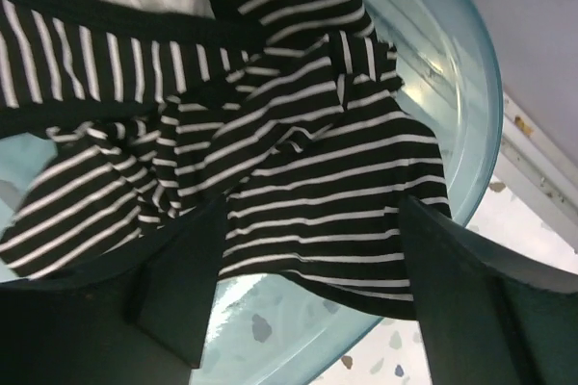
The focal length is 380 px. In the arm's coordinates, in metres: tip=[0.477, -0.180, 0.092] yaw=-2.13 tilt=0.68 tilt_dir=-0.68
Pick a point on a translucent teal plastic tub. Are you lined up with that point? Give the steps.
Translucent teal plastic tub: at (275, 334)
Going straight down, the gripper lands at: (308, 190)
Error right in the image ≈ -0.018 m
Error up in the image ≈ -0.119 m
Image right, in the arm's axes = (cos(yaw), sin(yaw)) = (cos(-2.13), sin(-2.13)) = (-0.531, -0.848)
Image up, in the arm's axes = (-sin(yaw), cos(yaw)) = (0.848, -0.531)
Move = error right * image right + error up * image up = -0.018 * (-0.531, -0.848) + (-0.119) * (0.848, -0.531) = (-0.091, 0.078) m
New position = tip + move = (0.477, -0.180) + (-0.091, 0.078) = (0.386, -0.102) m
Distance to move = sqrt((-0.091)^2 + 0.078^2) = 0.120 m
Lined up (within 0.02 m)? 0.120 >= 0.02, so no
